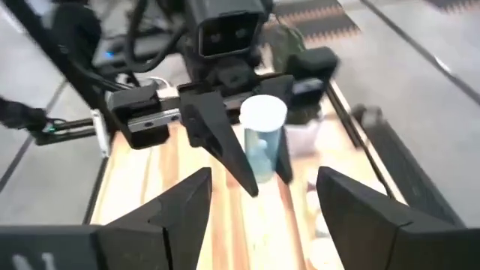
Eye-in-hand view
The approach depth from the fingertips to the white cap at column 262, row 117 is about 4.3 cm.
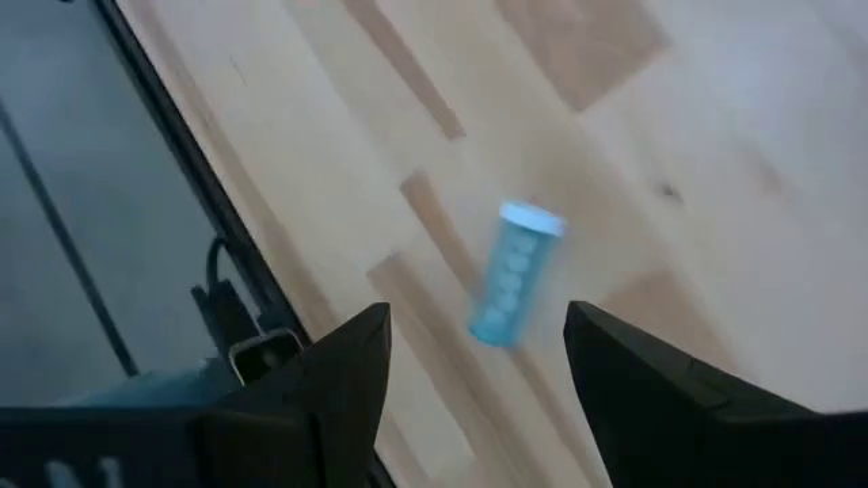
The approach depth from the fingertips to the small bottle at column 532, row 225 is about 7.2 cm.
